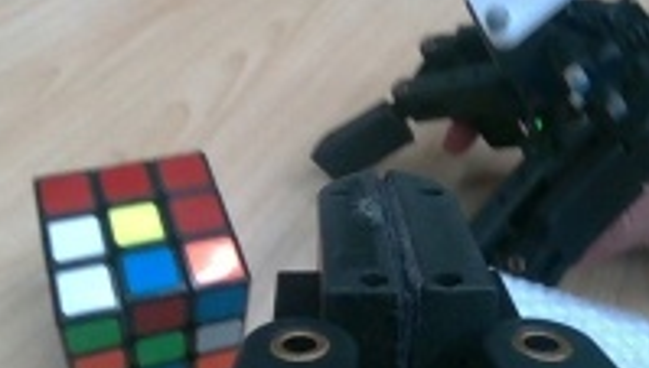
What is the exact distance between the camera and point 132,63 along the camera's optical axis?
35.3 centimetres

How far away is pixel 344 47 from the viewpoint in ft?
1.261

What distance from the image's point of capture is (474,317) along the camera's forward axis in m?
0.077

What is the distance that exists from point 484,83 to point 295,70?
0.123 meters

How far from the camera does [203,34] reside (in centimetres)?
37.6

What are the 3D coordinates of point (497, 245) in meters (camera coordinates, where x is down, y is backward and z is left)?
(0.020, -0.232, -0.056)

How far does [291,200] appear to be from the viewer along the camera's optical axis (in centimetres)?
30.6

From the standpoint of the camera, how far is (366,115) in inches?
11.67

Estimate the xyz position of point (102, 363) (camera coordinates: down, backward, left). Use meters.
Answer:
(0.055, -0.213, 0.068)

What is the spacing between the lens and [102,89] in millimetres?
338

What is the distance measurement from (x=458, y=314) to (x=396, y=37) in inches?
13.15

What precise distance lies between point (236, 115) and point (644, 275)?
0.195m

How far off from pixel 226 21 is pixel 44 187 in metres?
0.192

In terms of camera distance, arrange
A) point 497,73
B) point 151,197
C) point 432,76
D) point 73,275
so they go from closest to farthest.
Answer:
point 73,275, point 151,197, point 497,73, point 432,76

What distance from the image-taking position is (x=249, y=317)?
263 mm

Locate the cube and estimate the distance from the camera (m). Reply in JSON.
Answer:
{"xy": [141, 275], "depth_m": 0.204}

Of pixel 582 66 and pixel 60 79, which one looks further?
pixel 60 79

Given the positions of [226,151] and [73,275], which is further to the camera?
[226,151]
